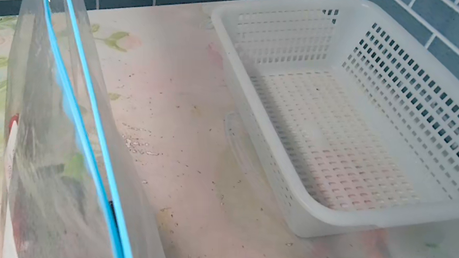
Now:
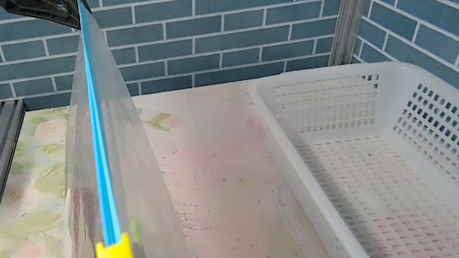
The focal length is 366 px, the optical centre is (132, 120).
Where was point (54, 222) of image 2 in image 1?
[2, 142]
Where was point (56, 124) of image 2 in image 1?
[5, 36]
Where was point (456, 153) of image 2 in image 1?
[394, 93]
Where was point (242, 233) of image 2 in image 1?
[191, 160]
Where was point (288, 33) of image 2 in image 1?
out of view
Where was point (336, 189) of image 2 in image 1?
[282, 121]
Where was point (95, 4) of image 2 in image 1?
out of view
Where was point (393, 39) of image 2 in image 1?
out of view
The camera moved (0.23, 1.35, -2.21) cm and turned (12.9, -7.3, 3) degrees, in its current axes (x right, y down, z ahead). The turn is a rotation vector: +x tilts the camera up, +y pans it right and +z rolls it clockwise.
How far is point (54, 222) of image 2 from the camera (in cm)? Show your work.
Match in image 1: (2, 142)
Lens distortion: small, but non-square pixels can throw off triangulation
Depth ≈ 52.0 cm
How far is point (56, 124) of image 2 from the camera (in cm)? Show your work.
Match in image 1: (5, 36)
Lens distortion: small, but non-square pixels can throw off triangulation
Depth ≈ 71.8 cm
